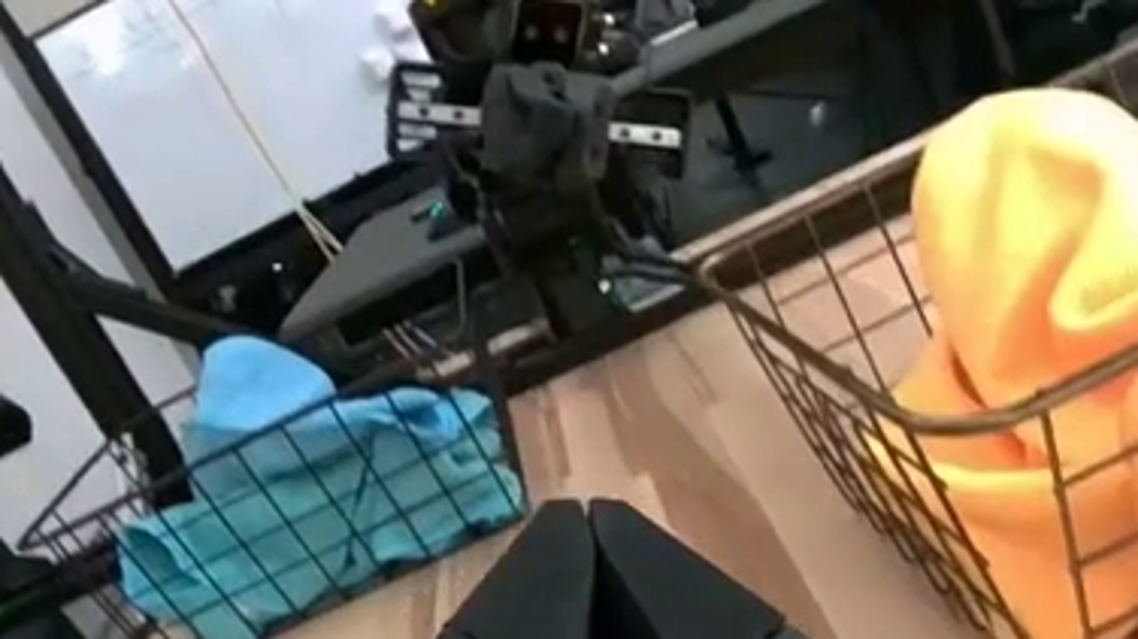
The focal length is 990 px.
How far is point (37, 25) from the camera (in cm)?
342.3
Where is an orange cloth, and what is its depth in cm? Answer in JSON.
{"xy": [1085, 237], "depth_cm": 30.4}
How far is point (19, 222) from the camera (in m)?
0.690
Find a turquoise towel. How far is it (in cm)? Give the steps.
Pixel: (346, 489)
Edge pixels: (121, 544), (457, 391)
Apparent size = sqrt((457 - 121)**2 + (544 - 391)**2) = 369 px
True size ~ 21.2 cm
Distance from the camera = focal length * true size / apparent size = 990 * 21.2 / 369 = 56.9 cm
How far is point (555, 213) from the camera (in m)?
0.727
